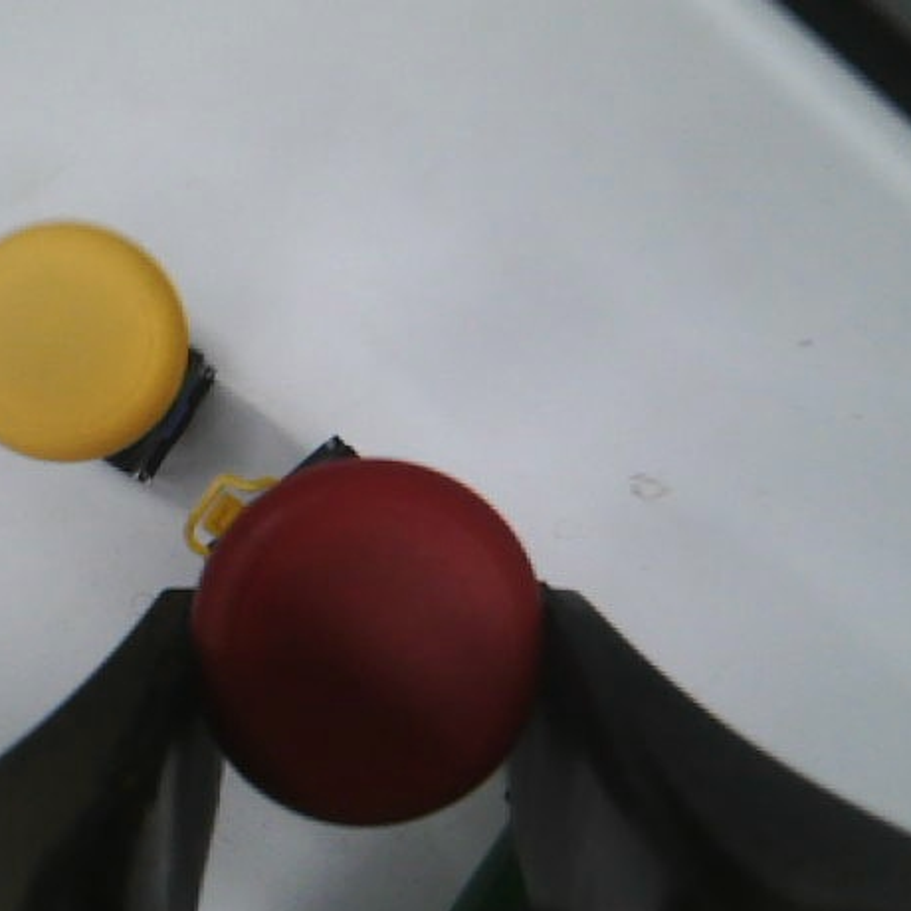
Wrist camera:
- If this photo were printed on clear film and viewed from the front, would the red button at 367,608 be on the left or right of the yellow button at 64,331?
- Right.
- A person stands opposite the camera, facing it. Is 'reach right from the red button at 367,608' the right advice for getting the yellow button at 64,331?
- Yes.
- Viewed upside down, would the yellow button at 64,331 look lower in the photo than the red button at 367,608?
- Yes.
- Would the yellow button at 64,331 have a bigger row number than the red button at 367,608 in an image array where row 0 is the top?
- No.
